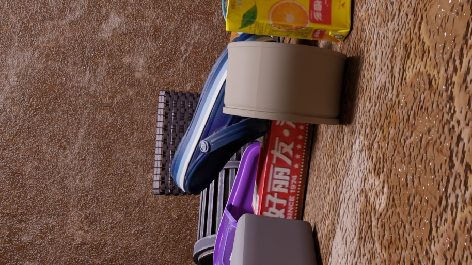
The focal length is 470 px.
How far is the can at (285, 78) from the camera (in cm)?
50.5
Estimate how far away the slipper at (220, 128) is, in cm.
63.2
